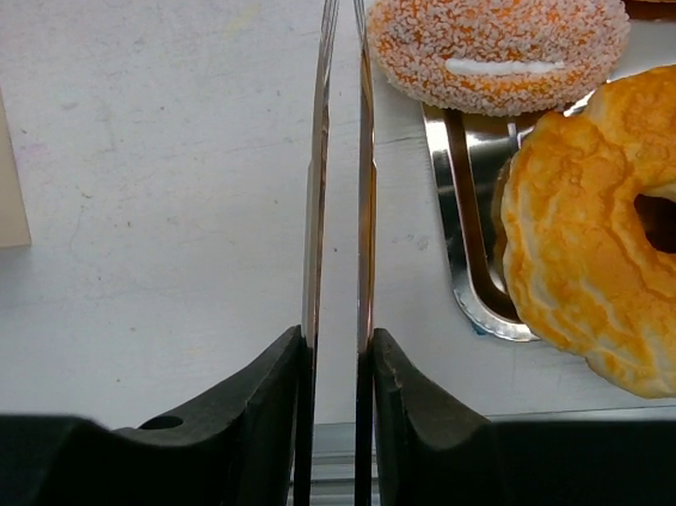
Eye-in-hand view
Operator: Should someone behind the camera, looking the same way, grab the ridged pastry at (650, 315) with their left or right hand if they want to reach across their body?
Robot: Left
Operator: Imagine arms parked at each side of the frame. Which arm, left or right, would need to stretch less to reach the ridged pastry?
Robot: Right
